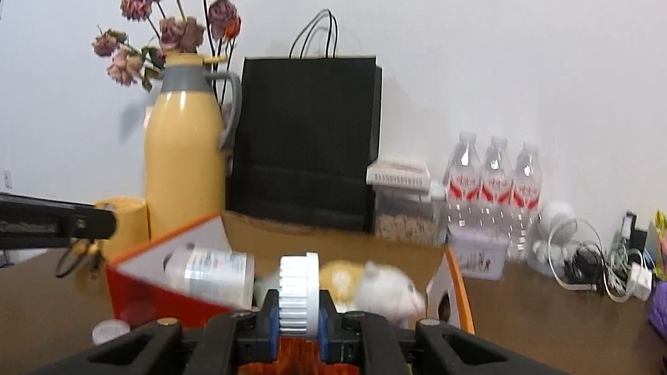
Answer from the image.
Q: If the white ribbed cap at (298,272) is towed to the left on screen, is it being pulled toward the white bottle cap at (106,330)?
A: yes
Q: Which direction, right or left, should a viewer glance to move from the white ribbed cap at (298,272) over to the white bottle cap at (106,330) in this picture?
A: left
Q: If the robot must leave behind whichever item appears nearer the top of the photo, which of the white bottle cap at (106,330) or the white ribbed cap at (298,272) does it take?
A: the white bottle cap
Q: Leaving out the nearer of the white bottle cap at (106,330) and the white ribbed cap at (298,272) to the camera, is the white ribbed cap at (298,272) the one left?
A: no
